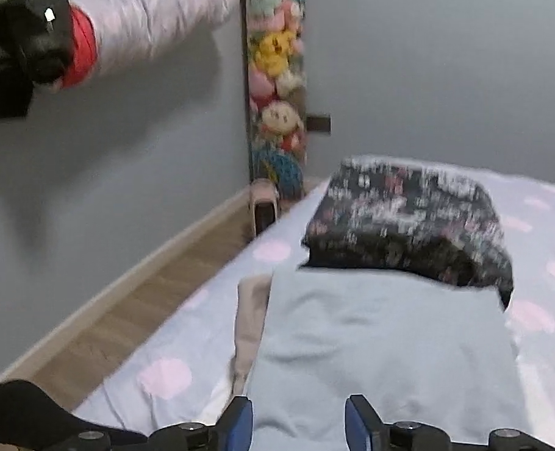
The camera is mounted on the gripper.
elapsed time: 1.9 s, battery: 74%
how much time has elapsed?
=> 1.9 s
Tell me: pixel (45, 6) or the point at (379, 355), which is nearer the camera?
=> the point at (379, 355)
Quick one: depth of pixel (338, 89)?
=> 202.0 centimetres
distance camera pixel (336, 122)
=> 209.8 centimetres
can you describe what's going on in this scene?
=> a robot gripper with two blue fingers is reaching over a pale bed cover with pink spots. some folded or laid-out fabric is on it, including a plain pale piece and a dark floral one. behind that there are grey walls, a wood-look floor and a tall column of colorful stuffed toys.
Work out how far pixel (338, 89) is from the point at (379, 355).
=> 189.5 centimetres
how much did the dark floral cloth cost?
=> can't tell from the photo
